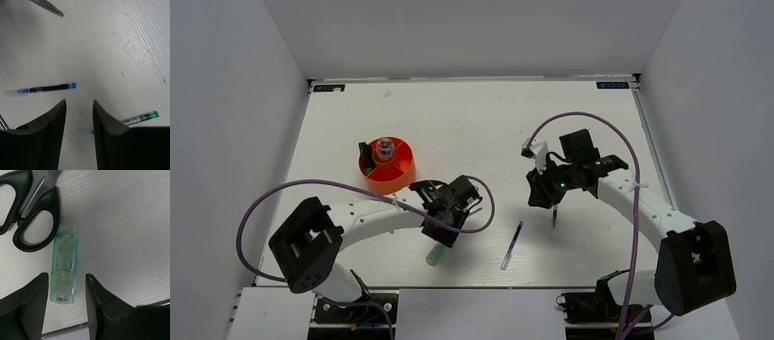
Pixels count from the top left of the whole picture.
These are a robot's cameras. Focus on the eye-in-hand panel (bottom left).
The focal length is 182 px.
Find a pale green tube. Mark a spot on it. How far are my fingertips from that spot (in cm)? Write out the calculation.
Where the fingertips would meet: pixel (66, 277), depth ≈ 14.9 cm
Pale green tube: pixel (63, 266), depth ≈ 16.8 cm
Ahead = object depth − fingertip depth = 16.8 − 14.9 = 1.9 cm
Right of the fingertips ≈ -0.3 cm
Down from the fingertips ≈ -0.8 cm
Total distance = √(ahead² + right² + down²) = √(1.9² + (-0.3)² + (-0.8)²) = 2.1 cm
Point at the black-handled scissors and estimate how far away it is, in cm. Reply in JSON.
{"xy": [49, 202], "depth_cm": 13.9}
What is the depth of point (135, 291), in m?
0.200
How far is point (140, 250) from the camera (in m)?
0.167
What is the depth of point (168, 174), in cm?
12.8
